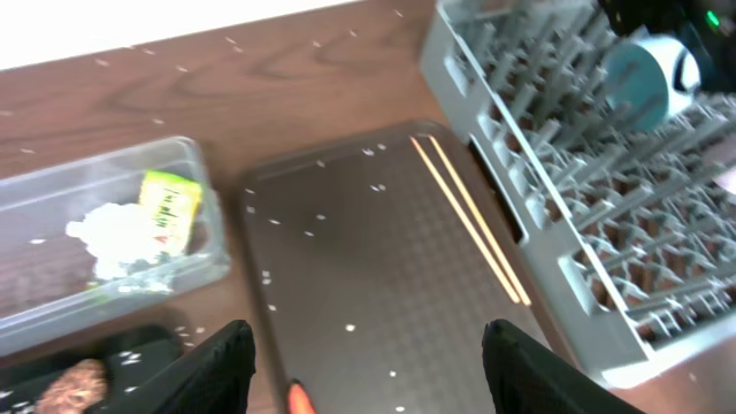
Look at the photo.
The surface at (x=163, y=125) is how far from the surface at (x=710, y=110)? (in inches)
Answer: It comes to 30.3in.
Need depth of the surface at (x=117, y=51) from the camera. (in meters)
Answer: It's 0.522m away.
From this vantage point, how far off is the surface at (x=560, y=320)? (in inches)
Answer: Estimated at 15.6in.
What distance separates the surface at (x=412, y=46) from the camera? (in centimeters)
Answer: Approximately 57.4cm.
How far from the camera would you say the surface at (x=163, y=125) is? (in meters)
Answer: The depth is 0.477m.
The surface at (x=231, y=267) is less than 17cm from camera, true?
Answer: No
